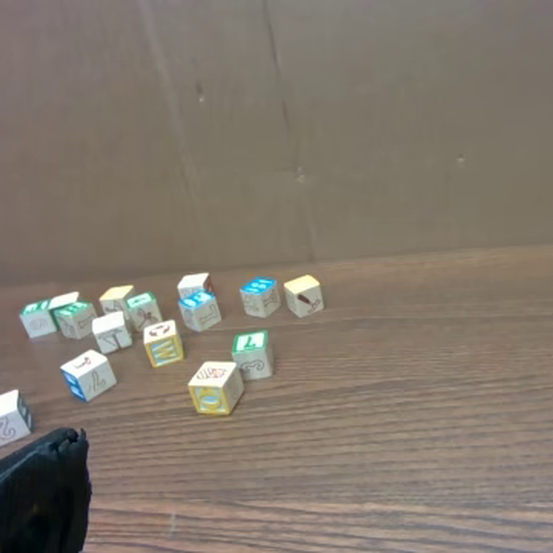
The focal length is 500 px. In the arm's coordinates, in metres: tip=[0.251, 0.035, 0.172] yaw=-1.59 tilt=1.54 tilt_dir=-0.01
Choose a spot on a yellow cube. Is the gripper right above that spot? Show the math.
Yellow cube: at (162, 338)
Where the gripper would land: below the picture
Offset right in the picture ≈ -0.207 m
Offset up in the picture ≈ 0.323 m
Picture right, in the arm's axes = (cos(yaw), sin(yaw)) = (cos(-1.59), sin(-1.59)) = (-0.019, -1.000)
Picture up, in the arm's axes = (-sin(yaw), cos(yaw)) = (1.000, -0.019)
Move = offset right × picture right + offset up × picture up = -0.207 × (-0.019, -1.000) + 0.323 × (1.000, -0.019) = (0.327, 0.201) m
Goal = tip + move = (0.251, 0.035) + (0.327, 0.201) = (0.578, 0.236) m
Distance to move = √(0.327² + 0.201²) = 0.384 m
Lined up (within 0.02 m)? 0.384 ≥ 0.02, so no
